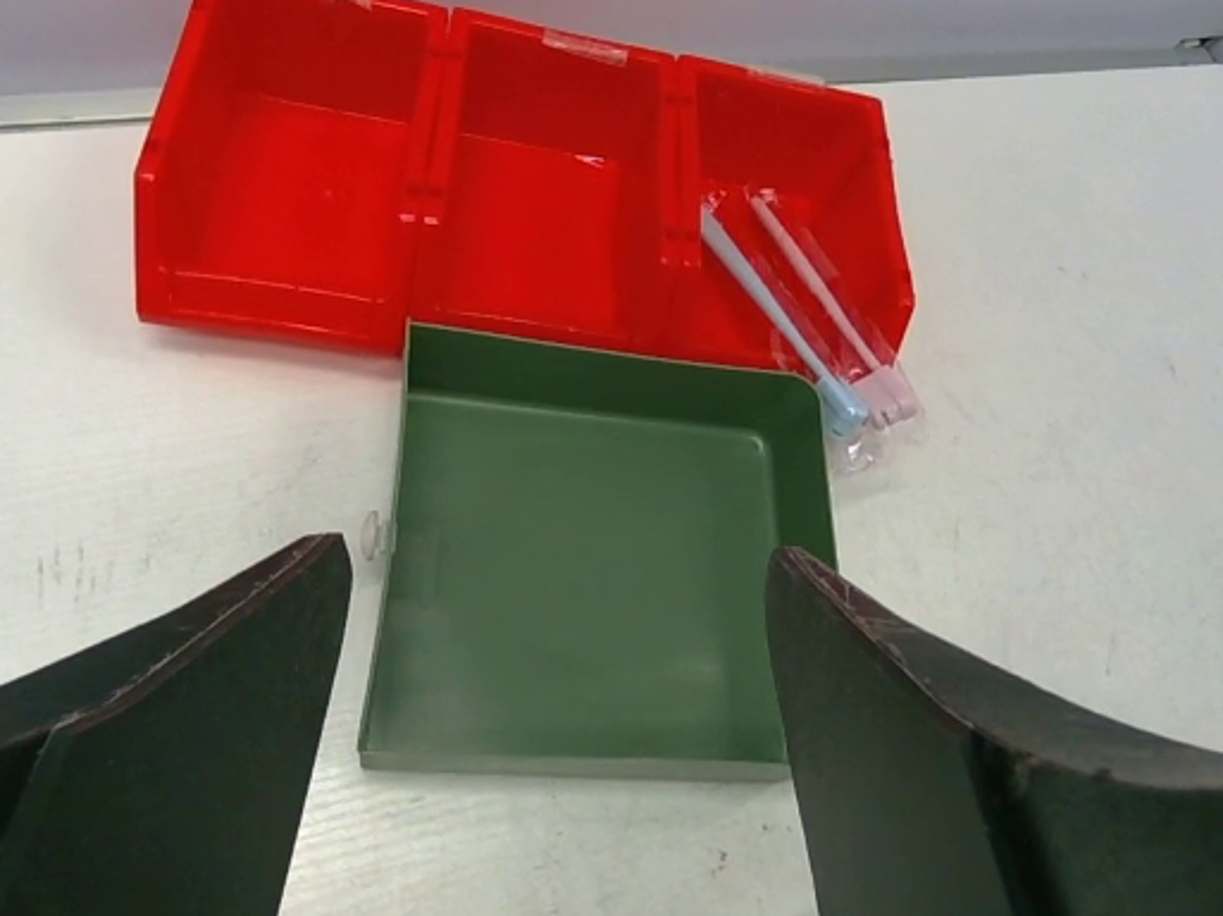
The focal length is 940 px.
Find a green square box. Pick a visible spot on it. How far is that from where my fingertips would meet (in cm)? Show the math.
Where the fingertips would meet: pixel (552, 564), depth ≈ 14.9 cm
Green square box: pixel (597, 499), depth ≈ 46.3 cm
Ahead = object depth - fingertip depth = 46.3 - 14.9 = 31.4 cm
Right of the fingertips ≈ 1.1 cm
Down from the fingertips ≈ 0.4 cm
Straight-line distance = √(ahead² + right² + down²) = √(31.4² + 1.1² + 0.4²) = 31.4 cm
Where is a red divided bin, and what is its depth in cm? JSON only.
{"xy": [363, 161], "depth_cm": 51.2}
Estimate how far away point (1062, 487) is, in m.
0.53
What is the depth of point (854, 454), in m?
0.45
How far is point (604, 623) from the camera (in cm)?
43.6
